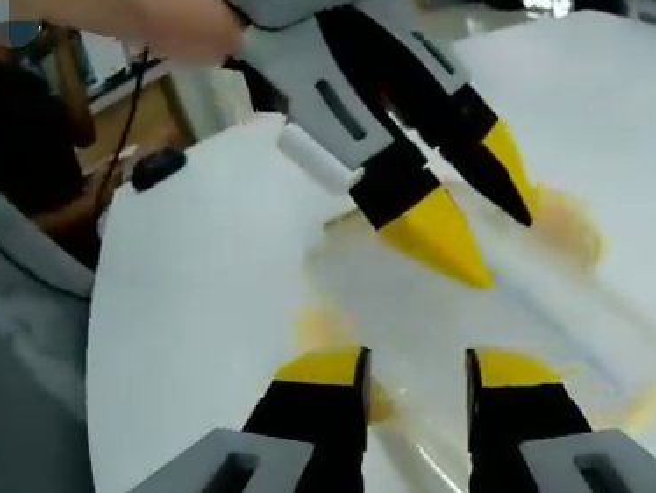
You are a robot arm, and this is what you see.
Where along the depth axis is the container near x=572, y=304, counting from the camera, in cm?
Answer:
~19.6 cm
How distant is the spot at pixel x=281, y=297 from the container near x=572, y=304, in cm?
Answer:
~20.7 cm
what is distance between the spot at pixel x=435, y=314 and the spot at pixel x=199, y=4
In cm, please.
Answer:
~21.5 cm
